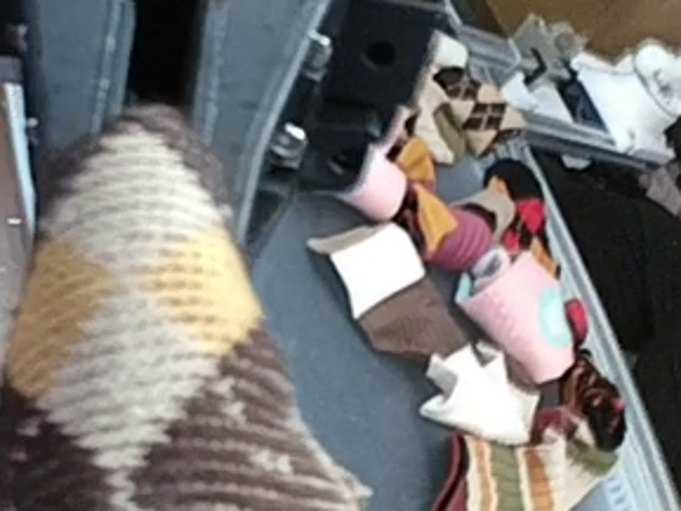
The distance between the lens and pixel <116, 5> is 105 mm.
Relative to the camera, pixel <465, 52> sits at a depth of 809 mm.
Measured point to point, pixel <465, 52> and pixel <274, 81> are 739 mm apart.
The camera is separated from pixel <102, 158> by 86 mm.
